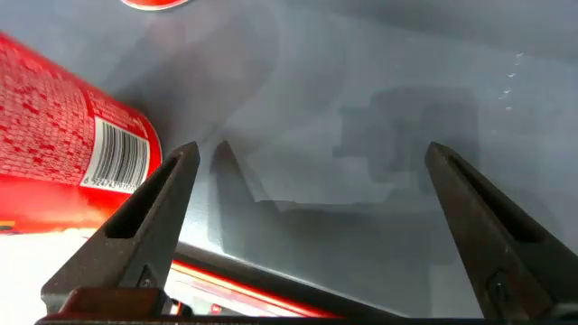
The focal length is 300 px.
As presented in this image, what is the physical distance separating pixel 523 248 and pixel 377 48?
4.50 inches

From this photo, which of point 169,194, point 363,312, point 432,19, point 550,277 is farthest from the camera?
point 432,19

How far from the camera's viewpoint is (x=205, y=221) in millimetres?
139

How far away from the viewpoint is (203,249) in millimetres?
136

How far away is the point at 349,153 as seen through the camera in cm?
14.2

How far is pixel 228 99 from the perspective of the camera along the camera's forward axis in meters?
0.153

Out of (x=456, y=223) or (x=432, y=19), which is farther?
(x=432, y=19)

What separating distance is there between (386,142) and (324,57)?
54 millimetres

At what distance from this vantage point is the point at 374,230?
5.23 inches

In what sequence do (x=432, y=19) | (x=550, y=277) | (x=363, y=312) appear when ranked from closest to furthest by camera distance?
(x=550, y=277)
(x=363, y=312)
(x=432, y=19)

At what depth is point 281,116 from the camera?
14.9 centimetres

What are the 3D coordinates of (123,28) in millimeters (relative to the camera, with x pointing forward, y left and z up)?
(170, 94, 76)

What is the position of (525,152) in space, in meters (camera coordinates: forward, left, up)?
(0.137, -0.110, 0.004)

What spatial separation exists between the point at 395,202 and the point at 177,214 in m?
0.093

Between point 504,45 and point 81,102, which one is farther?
point 504,45

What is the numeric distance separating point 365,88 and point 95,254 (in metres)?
0.129

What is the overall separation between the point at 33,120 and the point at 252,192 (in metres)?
0.083

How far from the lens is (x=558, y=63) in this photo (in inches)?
5.76

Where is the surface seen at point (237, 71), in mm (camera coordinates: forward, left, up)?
(156, 26, 47)

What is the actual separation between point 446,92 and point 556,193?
65 mm

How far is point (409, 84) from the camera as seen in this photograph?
149 mm

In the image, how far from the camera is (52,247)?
0.519ft
